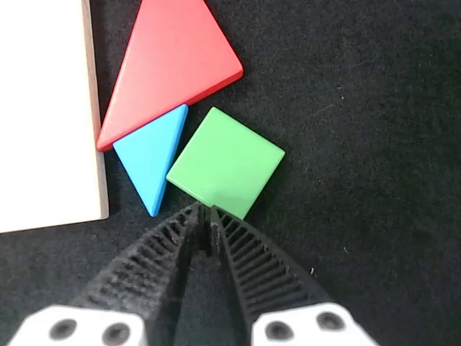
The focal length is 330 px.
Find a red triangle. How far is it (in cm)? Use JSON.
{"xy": [180, 59], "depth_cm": 13.3}
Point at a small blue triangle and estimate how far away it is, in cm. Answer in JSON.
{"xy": [146, 151], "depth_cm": 13.0}
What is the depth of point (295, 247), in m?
0.135
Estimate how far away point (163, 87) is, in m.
0.132
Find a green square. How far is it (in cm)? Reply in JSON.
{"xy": [226, 163], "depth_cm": 12.8}
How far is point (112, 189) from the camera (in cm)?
13.8
